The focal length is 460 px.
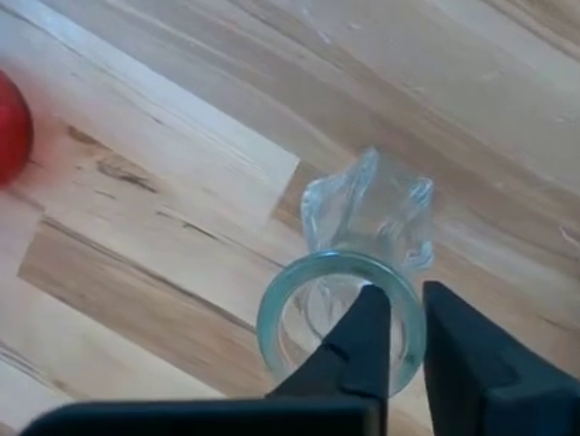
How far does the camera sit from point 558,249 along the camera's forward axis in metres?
0.202

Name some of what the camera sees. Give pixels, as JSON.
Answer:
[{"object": "clear vase", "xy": [355, 266]}]

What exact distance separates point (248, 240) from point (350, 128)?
0.075m

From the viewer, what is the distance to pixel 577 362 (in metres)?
0.211

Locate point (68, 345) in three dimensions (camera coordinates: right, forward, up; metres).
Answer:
(-0.119, 0.270, -0.070)

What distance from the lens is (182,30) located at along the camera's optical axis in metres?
0.221

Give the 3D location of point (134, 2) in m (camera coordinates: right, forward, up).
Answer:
(-0.070, 0.223, 0.098)

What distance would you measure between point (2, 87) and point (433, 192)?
203mm

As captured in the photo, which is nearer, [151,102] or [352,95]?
[352,95]

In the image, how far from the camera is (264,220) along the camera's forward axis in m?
0.231

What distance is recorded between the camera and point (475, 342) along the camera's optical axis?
2.74 inches

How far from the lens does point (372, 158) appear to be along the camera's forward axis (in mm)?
213

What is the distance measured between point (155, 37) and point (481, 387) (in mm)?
215

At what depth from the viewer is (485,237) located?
0.686 ft

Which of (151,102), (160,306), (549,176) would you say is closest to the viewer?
(549,176)

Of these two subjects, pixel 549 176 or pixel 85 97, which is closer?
pixel 549 176

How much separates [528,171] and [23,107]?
23.8cm

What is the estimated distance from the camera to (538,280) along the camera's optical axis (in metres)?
0.207
